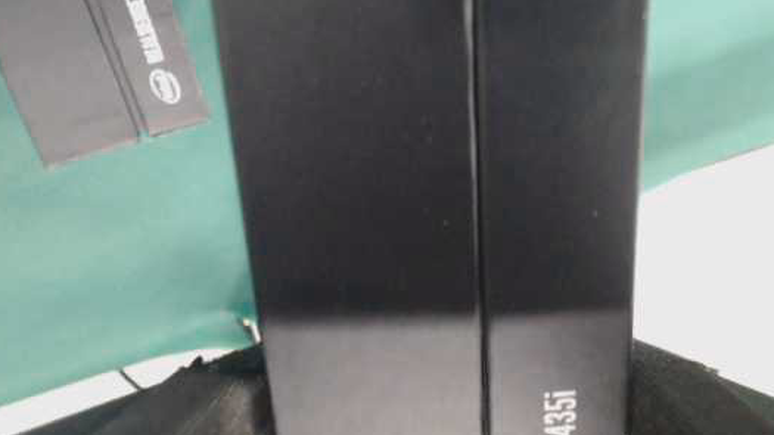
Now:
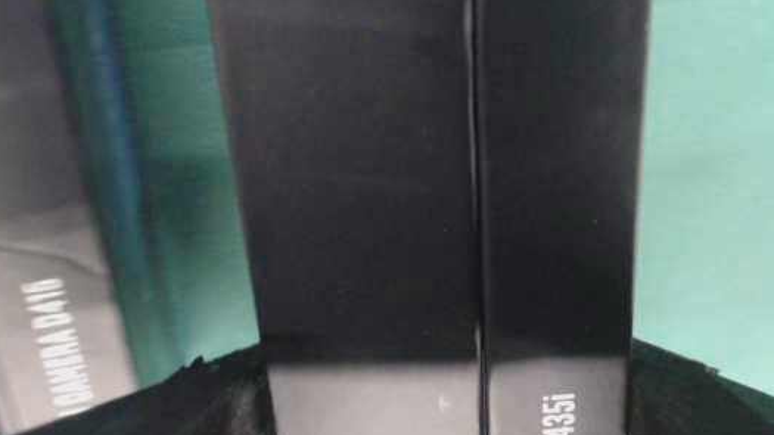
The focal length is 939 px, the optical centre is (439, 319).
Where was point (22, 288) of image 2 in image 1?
out of view
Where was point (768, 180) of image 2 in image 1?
out of view
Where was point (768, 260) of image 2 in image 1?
out of view
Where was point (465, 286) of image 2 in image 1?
moved
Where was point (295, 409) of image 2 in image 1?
moved
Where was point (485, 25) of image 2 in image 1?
moved
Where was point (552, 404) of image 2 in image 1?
moved
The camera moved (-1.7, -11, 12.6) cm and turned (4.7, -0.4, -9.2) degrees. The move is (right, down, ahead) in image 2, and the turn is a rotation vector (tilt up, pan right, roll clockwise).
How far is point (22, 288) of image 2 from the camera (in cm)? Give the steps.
In image 1: out of view, so can't triangulate
Depth by eye ≈ 14.6 cm
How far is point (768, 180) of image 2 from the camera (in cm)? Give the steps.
In image 1: out of view, so can't triangulate
Depth by eye ≈ 27.1 cm
